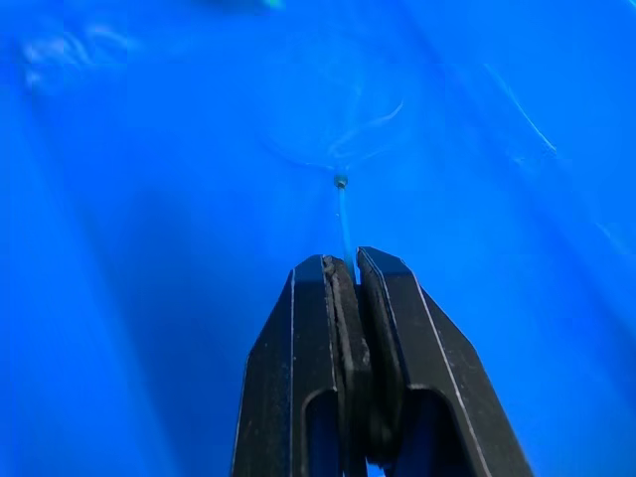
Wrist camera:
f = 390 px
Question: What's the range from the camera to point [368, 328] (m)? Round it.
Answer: Roughly 0.07 m.

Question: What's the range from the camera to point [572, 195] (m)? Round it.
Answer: Roughly 0.16 m.

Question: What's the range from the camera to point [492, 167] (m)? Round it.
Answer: Roughly 0.16 m.

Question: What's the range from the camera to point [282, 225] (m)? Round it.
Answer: Roughly 0.13 m.

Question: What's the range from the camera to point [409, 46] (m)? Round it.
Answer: Roughly 0.17 m.

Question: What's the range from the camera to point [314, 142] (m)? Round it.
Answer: Roughly 0.15 m.

